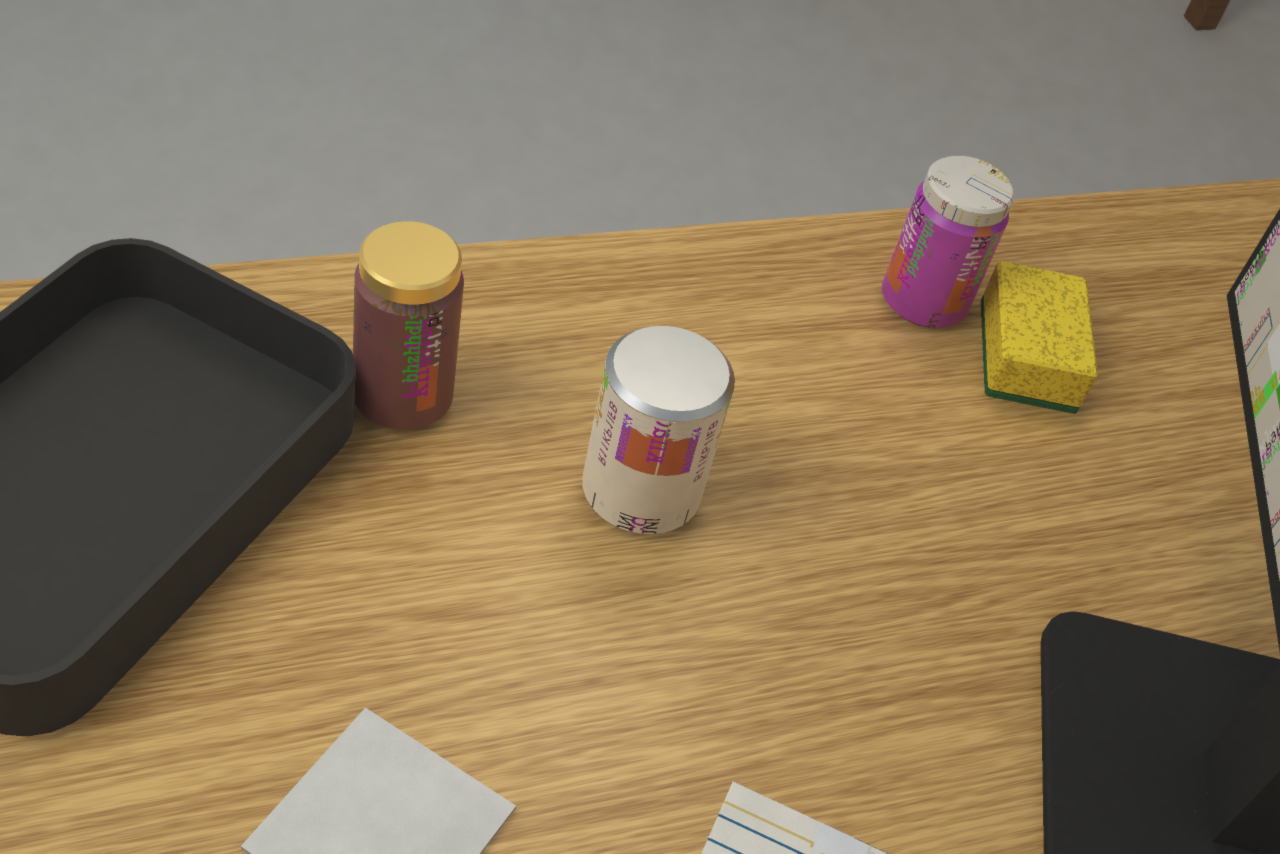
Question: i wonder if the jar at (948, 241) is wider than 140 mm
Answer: nope

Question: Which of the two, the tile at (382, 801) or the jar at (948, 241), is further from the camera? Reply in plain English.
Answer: The farther one is the jar.

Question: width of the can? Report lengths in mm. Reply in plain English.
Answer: It measures about 72 mm.

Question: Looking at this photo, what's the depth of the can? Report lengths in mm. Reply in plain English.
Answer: Roughly 822 mm.

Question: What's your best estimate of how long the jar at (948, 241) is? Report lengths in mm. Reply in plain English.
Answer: 120 mm or so.

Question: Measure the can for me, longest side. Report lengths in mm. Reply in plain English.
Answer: Estimated 125 mm.

